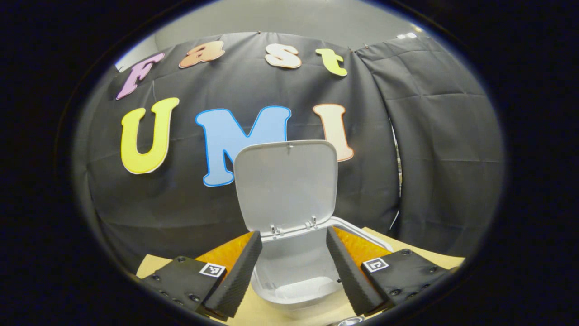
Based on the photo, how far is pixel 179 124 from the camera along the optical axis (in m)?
0.42

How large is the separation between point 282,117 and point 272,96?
0.13 meters

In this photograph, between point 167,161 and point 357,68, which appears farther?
point 357,68

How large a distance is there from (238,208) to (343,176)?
0.52 metres

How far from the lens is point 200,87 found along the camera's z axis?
44.5 centimetres

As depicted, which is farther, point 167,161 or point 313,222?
point 167,161

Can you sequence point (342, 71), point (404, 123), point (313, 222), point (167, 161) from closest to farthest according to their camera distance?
point (313, 222) < point (167, 161) < point (404, 123) < point (342, 71)

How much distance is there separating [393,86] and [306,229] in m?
1.03

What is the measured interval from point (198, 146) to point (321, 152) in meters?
0.44

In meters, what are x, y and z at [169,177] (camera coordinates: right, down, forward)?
(-0.447, 0.047, 0.405)

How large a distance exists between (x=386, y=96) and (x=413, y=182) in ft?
2.11

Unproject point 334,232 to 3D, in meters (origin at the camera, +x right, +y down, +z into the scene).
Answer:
(0.045, 0.076, 0.127)

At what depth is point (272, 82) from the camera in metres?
0.57

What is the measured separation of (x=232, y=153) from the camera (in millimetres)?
500

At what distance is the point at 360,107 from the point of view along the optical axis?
0.77 m

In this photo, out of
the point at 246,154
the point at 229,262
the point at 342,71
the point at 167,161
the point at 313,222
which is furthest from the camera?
the point at 342,71

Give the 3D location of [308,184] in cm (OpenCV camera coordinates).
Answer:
(3.8, 4.1, 27.8)

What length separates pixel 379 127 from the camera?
788mm

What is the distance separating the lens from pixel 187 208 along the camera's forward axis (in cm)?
43.0

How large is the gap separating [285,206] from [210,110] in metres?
0.49

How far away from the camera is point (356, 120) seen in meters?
0.75

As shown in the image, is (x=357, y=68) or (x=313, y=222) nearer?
(x=313, y=222)

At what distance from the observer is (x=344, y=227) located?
0.26 m
